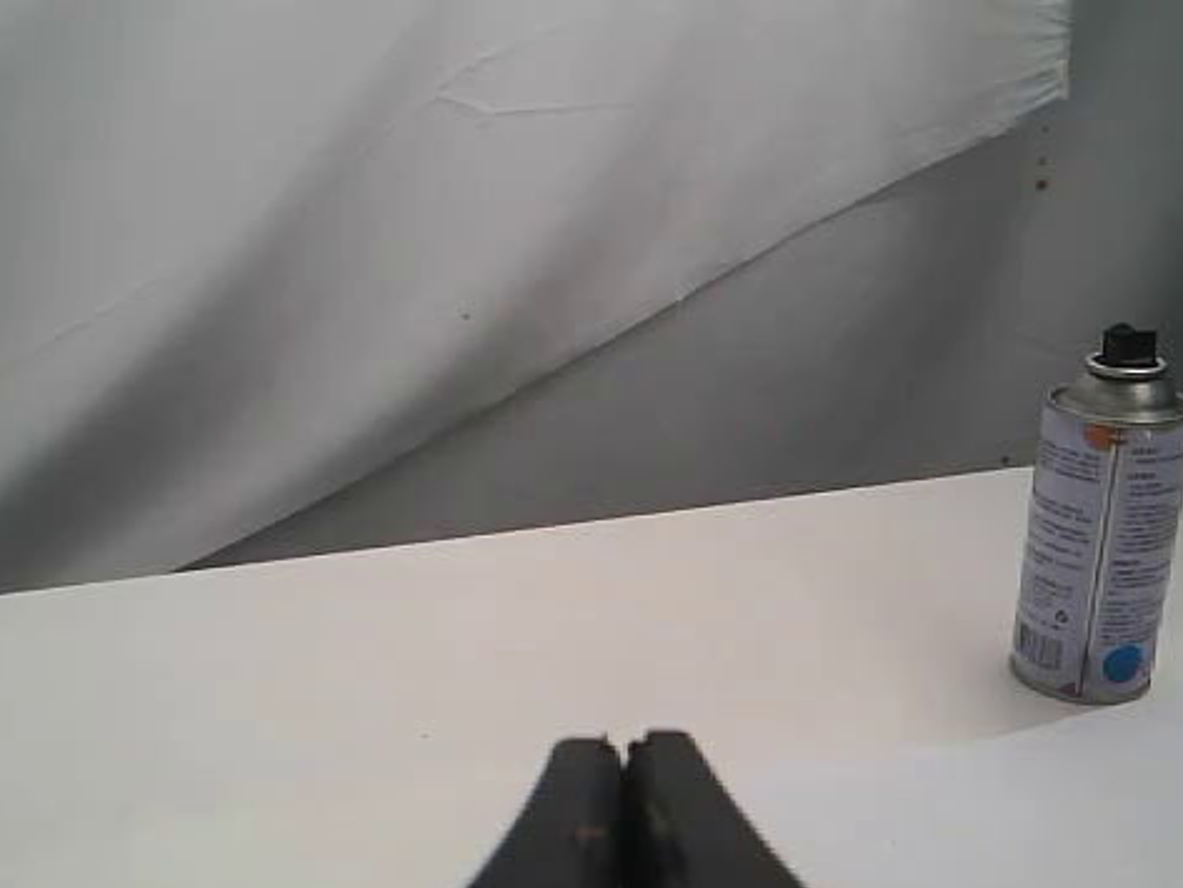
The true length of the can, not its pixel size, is 164 mm.
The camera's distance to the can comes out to 509 mm.
